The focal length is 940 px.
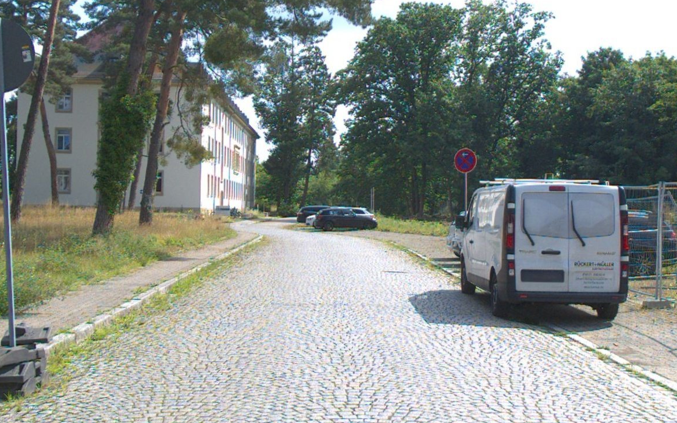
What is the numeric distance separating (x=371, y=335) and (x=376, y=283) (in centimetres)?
743

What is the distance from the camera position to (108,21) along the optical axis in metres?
76.4

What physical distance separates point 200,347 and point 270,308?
361 cm

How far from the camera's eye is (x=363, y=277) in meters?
19.5

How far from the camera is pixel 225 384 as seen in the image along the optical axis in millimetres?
7891

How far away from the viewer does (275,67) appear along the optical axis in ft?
188

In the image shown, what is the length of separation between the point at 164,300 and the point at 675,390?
8.88 metres

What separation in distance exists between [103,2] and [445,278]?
63150mm

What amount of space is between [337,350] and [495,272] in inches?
217

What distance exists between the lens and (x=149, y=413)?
681 centimetres

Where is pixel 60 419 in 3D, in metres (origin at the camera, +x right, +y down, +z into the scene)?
(-1.92, 1.37, 6.53)

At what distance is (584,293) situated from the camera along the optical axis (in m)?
13.3

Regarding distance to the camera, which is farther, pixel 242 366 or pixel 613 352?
pixel 613 352

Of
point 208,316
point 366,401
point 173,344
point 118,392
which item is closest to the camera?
point 366,401

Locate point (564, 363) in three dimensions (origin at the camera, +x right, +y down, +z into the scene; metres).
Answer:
(2.23, 1.43, 9.25)

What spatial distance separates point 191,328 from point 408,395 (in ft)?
14.8

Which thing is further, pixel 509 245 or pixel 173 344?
pixel 509 245

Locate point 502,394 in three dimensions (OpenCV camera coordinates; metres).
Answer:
(1.31, 1.39, 7.47)

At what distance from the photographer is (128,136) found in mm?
27584

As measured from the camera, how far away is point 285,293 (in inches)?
618

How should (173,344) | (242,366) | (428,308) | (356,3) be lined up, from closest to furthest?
(242,366), (173,344), (428,308), (356,3)

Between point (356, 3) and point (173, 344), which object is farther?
point (356, 3)

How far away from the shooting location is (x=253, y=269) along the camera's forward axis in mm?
21290
